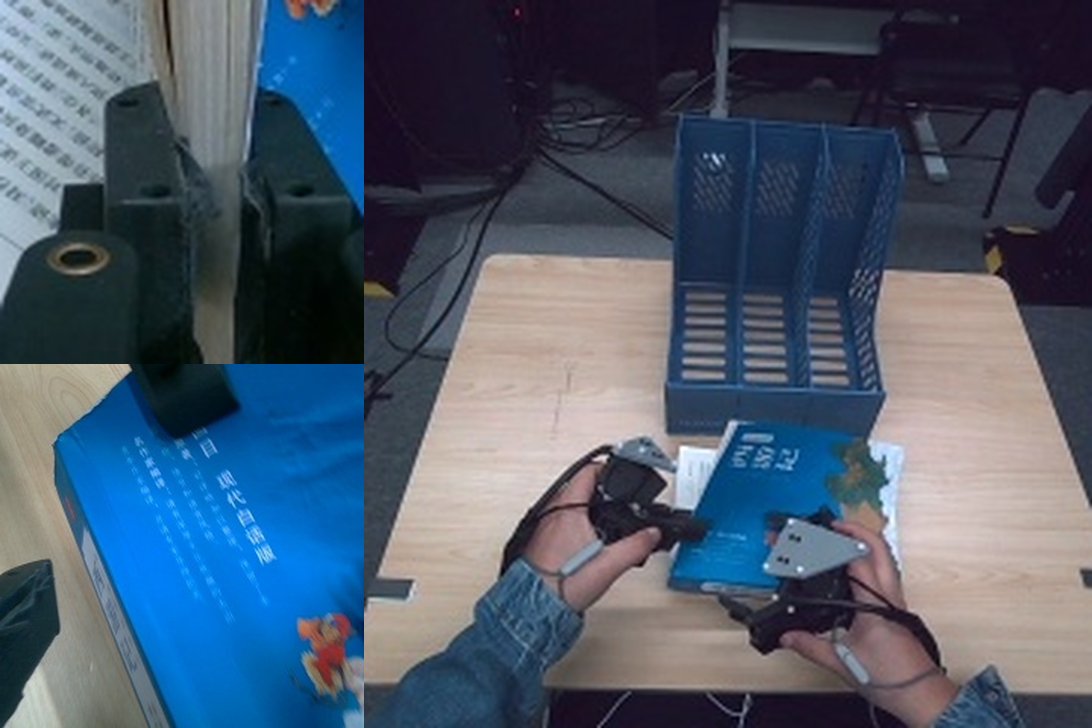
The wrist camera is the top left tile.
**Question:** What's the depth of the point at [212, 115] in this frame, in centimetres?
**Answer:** about 9.5 centimetres

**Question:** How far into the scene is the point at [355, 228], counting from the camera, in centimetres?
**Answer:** about 8.6 centimetres

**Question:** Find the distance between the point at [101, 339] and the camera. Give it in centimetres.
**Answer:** about 6.7 centimetres

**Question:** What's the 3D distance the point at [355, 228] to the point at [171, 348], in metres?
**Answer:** about 0.026 metres

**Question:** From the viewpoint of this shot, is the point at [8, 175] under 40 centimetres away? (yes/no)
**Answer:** yes

